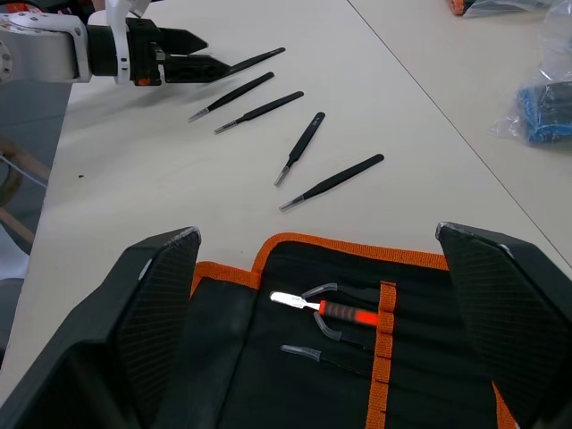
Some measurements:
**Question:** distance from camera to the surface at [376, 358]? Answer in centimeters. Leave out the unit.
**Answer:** 21.4

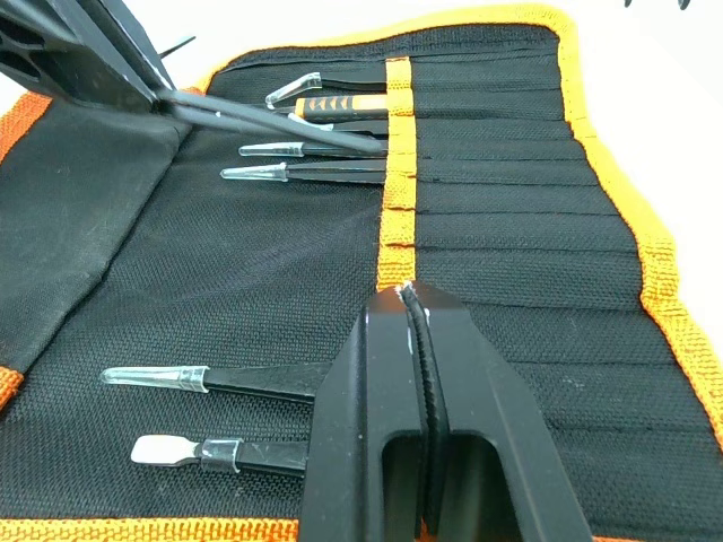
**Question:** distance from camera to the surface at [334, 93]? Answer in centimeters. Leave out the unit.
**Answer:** 18.6

